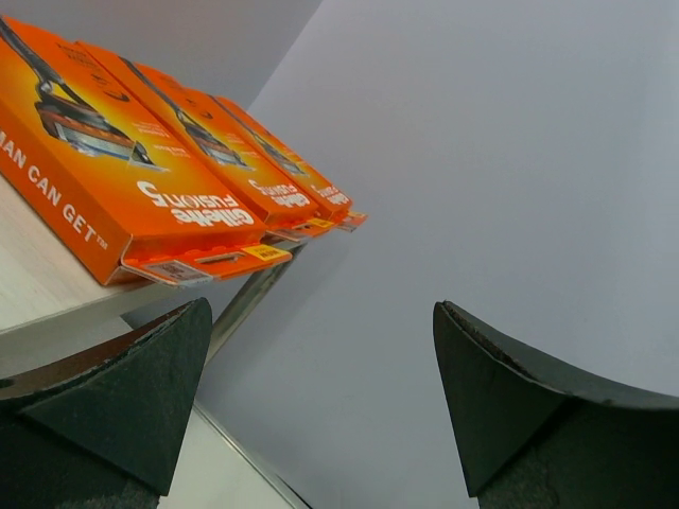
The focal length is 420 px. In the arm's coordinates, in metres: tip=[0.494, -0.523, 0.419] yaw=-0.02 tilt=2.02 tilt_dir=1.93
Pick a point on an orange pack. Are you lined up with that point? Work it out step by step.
Orange pack: at (194, 119)
Going straight down, the gripper lands at: (286, 351)
Error right in the picture ~ -0.125 m
Error up in the picture ~ 0.188 m
Picture right, in the arm's axes = (cos(yaw), sin(yaw)) = (cos(-0.02), sin(-0.02)) = (1.000, -0.020)
Picture up, in the arm's axes = (-sin(yaw), cos(yaw)) = (0.020, 1.000)
Move = error right * picture right + error up * picture up = -0.125 * (1.000, -0.020) + 0.188 * (0.020, 1.000) = (-0.121, 0.191) m
New position = tip + move = (0.494, -0.523) + (-0.121, 0.191) = (0.373, -0.332) m
Distance to move = sqrt((-0.121)**2 + 0.191**2) = 0.226 m
Lined up (within 0.02 m)? 0.226 >= 0.02, so no
